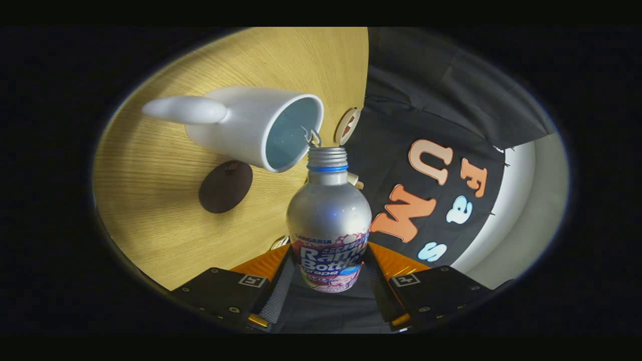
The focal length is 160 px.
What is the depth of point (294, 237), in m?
0.111
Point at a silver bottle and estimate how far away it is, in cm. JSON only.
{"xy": [328, 209], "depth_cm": 10.0}
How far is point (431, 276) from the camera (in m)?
0.062
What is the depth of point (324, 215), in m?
0.099
